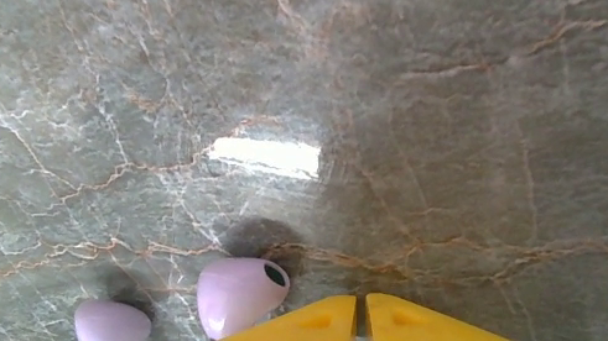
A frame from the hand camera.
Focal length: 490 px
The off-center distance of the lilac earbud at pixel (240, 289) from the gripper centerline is 22 mm left.
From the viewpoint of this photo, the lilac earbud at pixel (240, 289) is 86 mm away.
